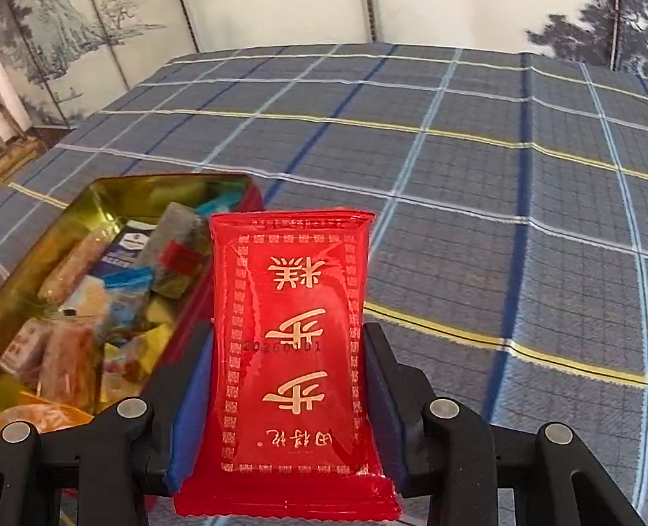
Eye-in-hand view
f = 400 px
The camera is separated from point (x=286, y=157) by 0.378 metres.
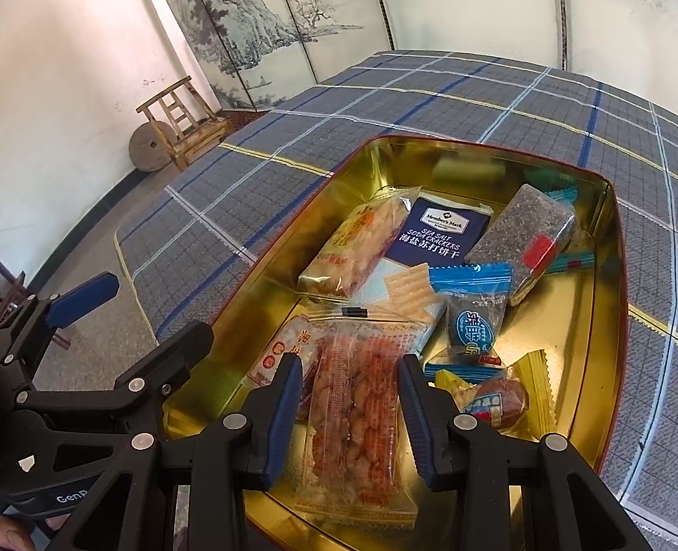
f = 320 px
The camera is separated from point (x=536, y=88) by 0.330 metres.
